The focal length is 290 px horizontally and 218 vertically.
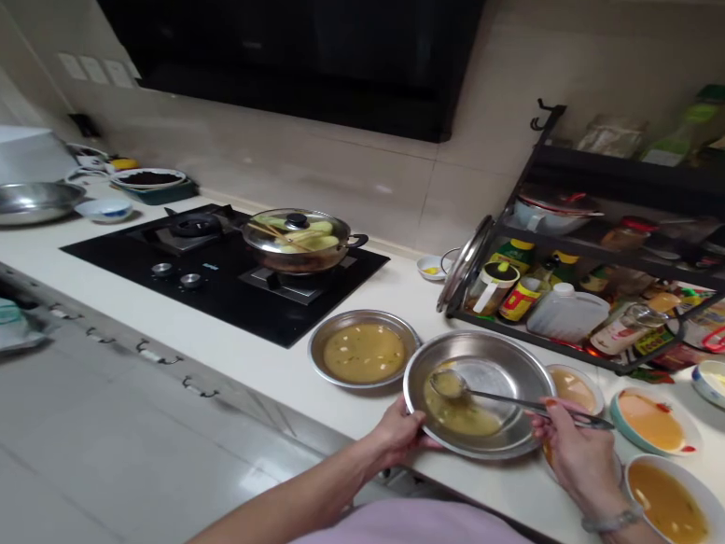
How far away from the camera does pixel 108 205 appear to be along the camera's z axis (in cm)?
109.2

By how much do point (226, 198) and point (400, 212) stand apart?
0.645 metres

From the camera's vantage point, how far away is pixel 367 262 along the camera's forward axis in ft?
2.885

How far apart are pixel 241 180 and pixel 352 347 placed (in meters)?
1.093

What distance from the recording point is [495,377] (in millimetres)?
540

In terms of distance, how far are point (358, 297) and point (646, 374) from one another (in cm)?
70.0

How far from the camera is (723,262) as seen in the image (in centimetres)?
37.0

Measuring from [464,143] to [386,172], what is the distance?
0.508 metres

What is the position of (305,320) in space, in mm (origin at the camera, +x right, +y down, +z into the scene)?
(-123, 143, 693)

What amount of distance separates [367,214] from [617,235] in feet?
2.626

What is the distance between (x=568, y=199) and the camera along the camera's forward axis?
1.469 feet

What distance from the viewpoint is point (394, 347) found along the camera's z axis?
24.10 inches

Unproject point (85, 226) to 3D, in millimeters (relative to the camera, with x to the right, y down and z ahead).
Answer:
(-849, -194, 1040)

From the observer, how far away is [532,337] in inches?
25.74

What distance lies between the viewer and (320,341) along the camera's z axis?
0.618 meters

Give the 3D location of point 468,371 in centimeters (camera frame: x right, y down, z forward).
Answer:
(21.6, 26.5, 56.5)

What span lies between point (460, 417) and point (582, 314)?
36.6 centimetres

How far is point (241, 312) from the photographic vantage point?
0.714 metres

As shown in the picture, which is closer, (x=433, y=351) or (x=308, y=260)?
(x=433, y=351)
